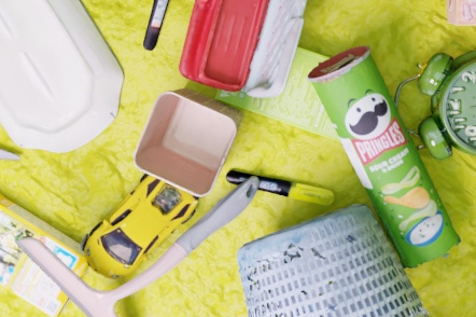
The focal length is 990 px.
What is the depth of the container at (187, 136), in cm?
106.6
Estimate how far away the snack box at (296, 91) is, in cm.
108.3
